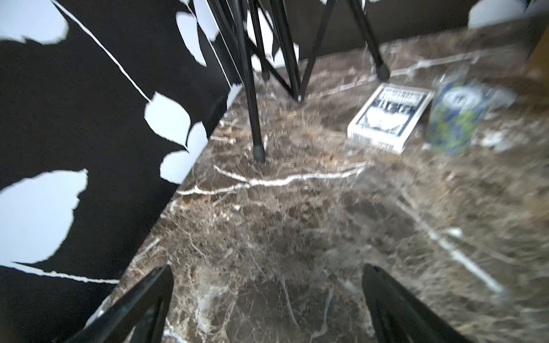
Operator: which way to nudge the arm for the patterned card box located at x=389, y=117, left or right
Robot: right
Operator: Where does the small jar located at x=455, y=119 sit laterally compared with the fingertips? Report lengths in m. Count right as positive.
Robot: +0.176
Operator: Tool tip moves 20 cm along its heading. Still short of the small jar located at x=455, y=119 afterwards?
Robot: Nope
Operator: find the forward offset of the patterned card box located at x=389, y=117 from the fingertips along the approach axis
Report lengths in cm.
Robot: 17.8
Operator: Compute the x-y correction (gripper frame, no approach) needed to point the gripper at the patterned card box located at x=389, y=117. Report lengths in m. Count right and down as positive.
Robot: (+0.150, -0.031)
